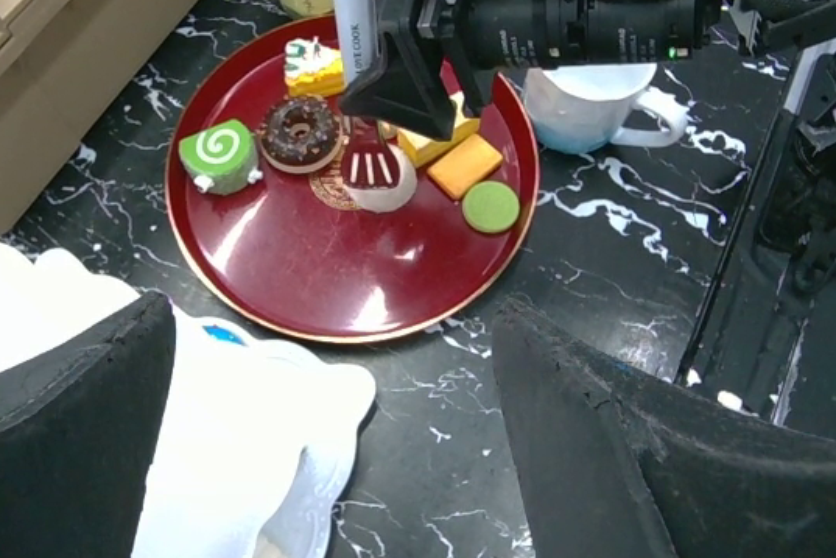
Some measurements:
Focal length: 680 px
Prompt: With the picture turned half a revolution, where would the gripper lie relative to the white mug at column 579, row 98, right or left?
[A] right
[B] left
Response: A

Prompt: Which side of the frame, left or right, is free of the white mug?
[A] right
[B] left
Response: B

